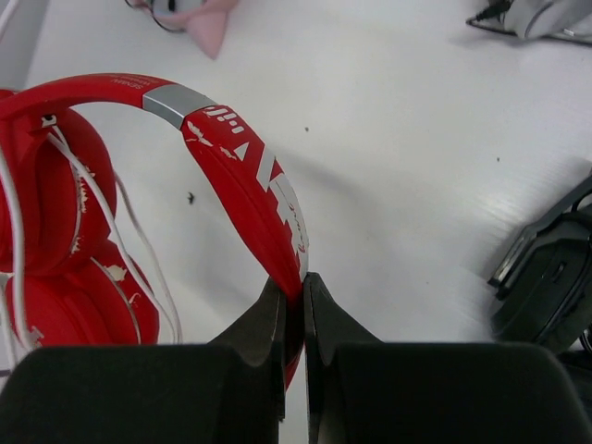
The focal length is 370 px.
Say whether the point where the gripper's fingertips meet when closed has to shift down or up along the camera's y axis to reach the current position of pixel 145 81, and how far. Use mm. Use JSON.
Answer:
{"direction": "up", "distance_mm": 67}

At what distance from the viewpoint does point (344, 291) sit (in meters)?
0.343

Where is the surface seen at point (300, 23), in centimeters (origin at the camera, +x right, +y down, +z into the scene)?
(-0.3, -20.8, 37.1)

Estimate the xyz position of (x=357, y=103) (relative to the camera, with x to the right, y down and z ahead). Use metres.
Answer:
(0.052, -0.116, 0.342)

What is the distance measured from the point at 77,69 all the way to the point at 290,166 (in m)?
0.395

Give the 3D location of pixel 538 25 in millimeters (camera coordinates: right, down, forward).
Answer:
(163, -139, 249)

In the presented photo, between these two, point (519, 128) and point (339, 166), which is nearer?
point (519, 128)

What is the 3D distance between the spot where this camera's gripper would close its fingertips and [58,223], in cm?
10.9

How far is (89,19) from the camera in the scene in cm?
51.9

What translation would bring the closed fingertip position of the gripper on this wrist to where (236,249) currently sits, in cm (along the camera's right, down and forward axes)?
(-7.0, 0.3, 24.9)

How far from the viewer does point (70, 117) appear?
148mm

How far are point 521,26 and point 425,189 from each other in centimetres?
13.4

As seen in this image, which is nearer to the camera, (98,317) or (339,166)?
(98,317)

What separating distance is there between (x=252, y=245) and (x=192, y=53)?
0.400 m

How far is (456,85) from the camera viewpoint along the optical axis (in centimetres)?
30.5

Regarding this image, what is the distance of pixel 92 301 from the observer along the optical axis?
18.7 cm

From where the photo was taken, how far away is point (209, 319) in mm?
412

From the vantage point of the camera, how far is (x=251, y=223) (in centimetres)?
11.2

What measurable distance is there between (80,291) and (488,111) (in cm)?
31.3

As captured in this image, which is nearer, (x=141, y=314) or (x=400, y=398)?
(x=400, y=398)

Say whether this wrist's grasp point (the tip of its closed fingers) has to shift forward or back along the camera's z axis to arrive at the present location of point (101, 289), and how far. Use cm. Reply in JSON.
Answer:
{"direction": "forward", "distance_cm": 4.0}

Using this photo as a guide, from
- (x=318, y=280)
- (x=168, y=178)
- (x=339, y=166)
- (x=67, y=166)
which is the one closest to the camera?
(x=318, y=280)

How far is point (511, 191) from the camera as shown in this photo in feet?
0.935

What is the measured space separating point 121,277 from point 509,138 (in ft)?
0.965

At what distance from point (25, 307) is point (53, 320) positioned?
0.060 ft

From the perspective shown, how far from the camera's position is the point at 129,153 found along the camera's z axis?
47.7cm

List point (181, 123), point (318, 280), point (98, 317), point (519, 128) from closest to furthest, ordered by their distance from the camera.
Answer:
point (181, 123) < point (318, 280) < point (98, 317) < point (519, 128)
